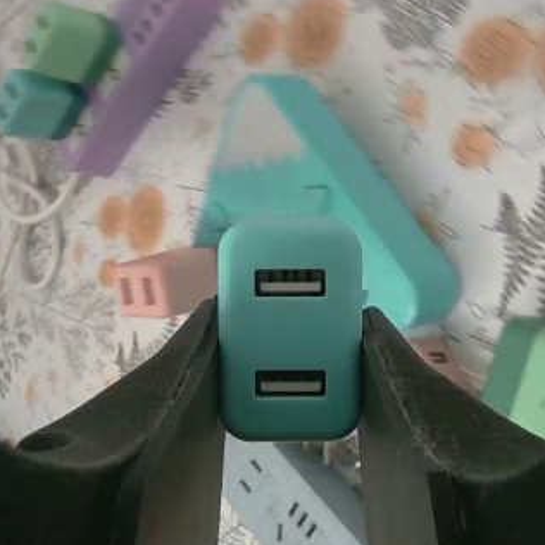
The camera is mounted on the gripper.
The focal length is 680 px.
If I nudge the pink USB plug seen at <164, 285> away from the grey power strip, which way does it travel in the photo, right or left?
left

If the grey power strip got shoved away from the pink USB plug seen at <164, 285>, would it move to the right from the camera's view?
yes

